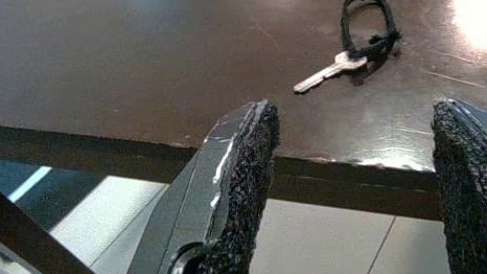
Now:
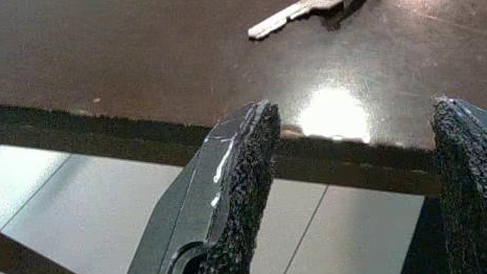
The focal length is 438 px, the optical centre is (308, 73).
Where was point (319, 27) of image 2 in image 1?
[349, 84]
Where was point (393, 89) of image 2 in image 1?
[400, 128]
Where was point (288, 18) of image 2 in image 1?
[324, 77]
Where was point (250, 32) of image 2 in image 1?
[295, 88]
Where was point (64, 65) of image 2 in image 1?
[163, 113]
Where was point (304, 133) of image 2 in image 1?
[331, 159]
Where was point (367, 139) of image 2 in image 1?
[377, 164]
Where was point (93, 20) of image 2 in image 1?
[183, 81]
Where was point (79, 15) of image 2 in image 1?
[173, 78]
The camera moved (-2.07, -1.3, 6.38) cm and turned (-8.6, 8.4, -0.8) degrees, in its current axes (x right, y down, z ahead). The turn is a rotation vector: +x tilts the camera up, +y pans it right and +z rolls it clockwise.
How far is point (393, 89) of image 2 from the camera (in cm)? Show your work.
Match in image 1: (400, 128)
Lens distortion: small
Corrected for the turn = (400, 128) rotated by (8.6, -8.4, 0.8) degrees = (334, 62)
Shift in x = 334 - 393 = -59 px
Pixels from centre = 334 - 308 = 26 px
Depth = (focal length * move right - pixels from centre * move ahead) / shift = (438 * (-2.07) - 26 * 6.38) / (-59) = (-906.66 - 165.88) / (-59) = -1072.54 / (-59) = 18.2 cm
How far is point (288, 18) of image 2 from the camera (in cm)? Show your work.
Match in image 1: (324, 77)
Lens distortion: small
Corrected for the turn = (324, 77) rotated by (8.6, -8.4, 0.8) degrees = (260, 10)
Shift in x = 260 - 288 = -28 px
Pixels from centre = 260 - 308 = -48 px
Depth = (focal length * move right - pixels from centre * move ahead) / shift = (438 * (-2.07) - (-48) * 6.38) / (-28) = (-906.66 - (-306.24)) / (-28) = -600.42 / (-28) = 21.4 cm
